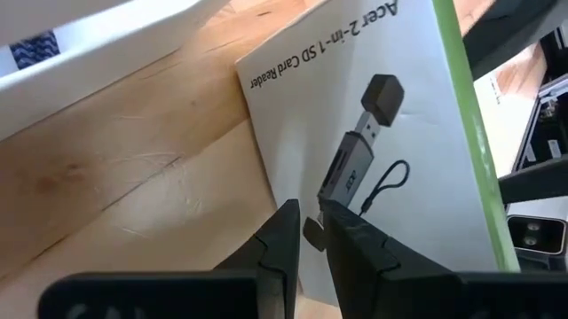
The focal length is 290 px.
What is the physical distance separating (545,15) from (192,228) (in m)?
0.14

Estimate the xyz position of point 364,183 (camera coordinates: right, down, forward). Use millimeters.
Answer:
(27, 8, 101)

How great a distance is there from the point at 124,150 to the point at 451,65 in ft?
0.35

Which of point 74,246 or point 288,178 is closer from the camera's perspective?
point 74,246

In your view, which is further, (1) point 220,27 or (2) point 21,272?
(1) point 220,27

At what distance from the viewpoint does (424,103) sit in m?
0.08

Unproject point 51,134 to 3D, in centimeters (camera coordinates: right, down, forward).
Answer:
(-7.5, -0.9, 9.1)

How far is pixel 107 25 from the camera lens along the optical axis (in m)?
0.10

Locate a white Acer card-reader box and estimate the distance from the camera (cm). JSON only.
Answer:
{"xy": [400, 133], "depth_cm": 8.6}

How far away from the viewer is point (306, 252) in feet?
0.42

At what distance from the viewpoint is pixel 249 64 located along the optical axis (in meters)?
0.12

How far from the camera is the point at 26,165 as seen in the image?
8.6cm

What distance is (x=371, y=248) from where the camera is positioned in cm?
6.8

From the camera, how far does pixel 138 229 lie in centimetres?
10.3

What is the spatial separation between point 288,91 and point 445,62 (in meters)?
0.06

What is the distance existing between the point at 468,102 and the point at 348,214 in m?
0.04

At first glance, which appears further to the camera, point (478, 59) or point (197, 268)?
point (197, 268)

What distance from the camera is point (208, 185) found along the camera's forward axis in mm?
120
